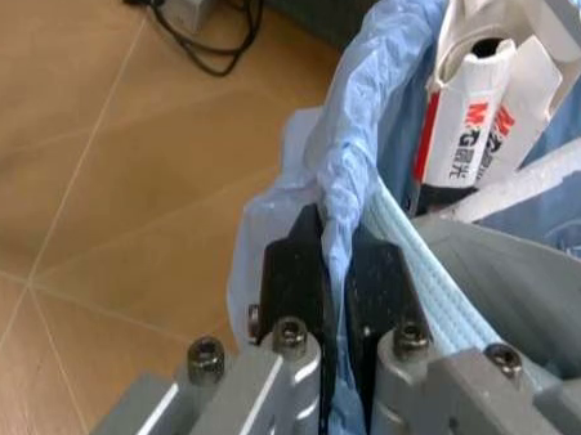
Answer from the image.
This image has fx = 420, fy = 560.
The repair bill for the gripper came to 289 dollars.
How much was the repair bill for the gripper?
289 dollars
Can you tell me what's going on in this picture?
A gripper with black fingertips is pinching a crumpled blue plastic bag above a tan tiled floor, with a torn white, red and black box and other odds and ends beside it.
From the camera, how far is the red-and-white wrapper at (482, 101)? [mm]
The camera is 133 mm from the red-and-white wrapper at (482, 101).
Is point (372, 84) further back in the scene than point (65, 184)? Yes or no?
No.
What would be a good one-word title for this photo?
Gripping
